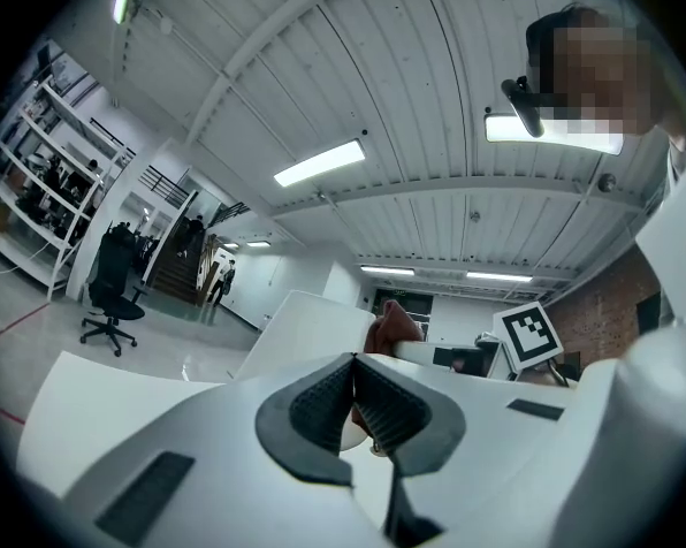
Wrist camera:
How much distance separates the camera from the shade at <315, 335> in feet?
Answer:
0.6
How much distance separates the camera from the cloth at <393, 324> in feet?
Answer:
0.7
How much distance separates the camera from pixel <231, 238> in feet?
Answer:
16.9
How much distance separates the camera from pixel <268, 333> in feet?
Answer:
0.7
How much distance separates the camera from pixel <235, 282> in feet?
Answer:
17.3
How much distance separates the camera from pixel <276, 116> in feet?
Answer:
4.9
